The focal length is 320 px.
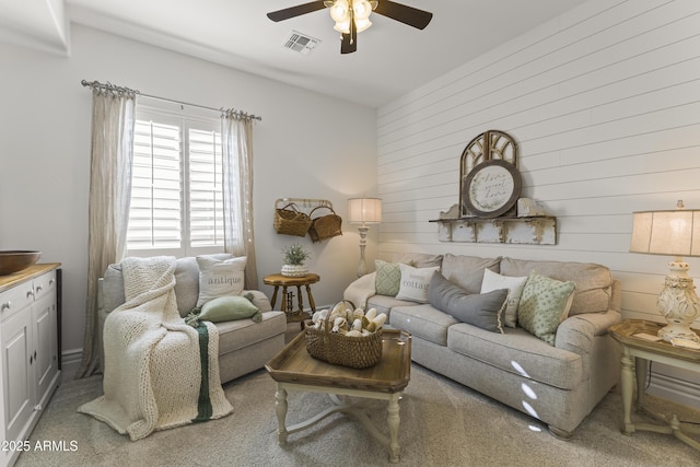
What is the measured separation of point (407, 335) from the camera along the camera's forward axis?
7.30 feet

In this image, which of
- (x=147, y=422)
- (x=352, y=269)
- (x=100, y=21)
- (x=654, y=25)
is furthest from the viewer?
(x=352, y=269)

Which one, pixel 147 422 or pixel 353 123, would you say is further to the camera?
pixel 353 123

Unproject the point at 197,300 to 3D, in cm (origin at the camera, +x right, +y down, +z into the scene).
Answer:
(-134, 59, 278)

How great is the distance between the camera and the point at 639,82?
2.30 meters

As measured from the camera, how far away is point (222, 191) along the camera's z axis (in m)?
3.37

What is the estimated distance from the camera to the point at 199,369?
2.13 metres

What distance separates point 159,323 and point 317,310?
2103 mm

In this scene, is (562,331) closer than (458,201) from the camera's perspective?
Yes

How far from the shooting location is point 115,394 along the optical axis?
83.4 inches

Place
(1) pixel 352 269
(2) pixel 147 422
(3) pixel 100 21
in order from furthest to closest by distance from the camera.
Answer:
1. (1) pixel 352 269
2. (3) pixel 100 21
3. (2) pixel 147 422

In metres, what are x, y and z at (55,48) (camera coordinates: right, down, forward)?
(-2.42, -1.52, 2.60)

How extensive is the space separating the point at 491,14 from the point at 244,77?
255cm

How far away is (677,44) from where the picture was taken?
83.8 inches

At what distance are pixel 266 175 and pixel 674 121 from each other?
3.54m

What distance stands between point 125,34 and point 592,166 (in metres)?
4.20

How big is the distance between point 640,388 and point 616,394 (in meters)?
0.33

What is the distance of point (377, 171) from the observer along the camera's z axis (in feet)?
15.3

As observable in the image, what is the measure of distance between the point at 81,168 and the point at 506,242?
12.8 feet

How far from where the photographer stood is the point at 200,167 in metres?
3.28

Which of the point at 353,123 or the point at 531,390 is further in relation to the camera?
the point at 353,123

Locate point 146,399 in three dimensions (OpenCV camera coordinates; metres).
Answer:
(-1.22, 0.99, 1.89)

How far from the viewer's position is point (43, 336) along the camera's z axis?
214 centimetres
